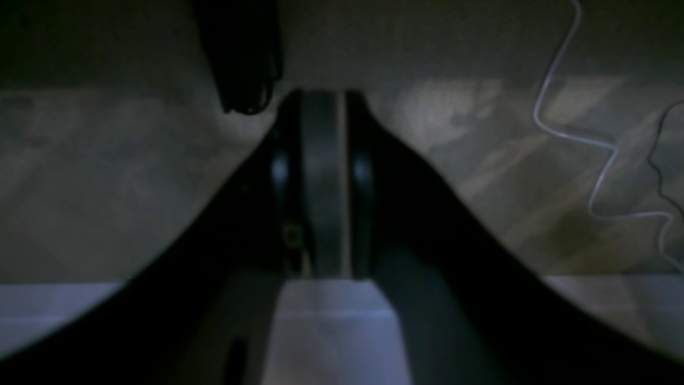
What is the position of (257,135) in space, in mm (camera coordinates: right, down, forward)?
(-152, -103, 788)

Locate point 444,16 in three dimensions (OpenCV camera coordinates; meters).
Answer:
(0.154, -0.265, 0.646)

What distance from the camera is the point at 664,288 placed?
3.924ft

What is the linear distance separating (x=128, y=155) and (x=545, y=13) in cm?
74.8

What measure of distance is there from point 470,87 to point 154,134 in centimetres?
55.7

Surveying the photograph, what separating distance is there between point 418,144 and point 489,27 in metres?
0.25

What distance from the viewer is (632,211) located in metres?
1.02

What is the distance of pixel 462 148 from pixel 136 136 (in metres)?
0.60

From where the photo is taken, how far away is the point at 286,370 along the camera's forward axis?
1029mm

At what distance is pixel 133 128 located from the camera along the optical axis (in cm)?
75.9

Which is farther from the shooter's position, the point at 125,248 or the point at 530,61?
the point at 125,248

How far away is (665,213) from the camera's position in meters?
1.03

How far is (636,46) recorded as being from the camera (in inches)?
27.65

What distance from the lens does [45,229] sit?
0.94m

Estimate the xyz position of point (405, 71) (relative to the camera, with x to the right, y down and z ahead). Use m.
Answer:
(0.103, -0.199, 0.711)

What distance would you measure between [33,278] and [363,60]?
952 millimetres

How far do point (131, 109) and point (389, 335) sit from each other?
2.441 ft

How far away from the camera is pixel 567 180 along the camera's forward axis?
3.048ft

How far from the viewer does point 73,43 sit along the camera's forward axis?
637 mm

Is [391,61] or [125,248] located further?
[125,248]
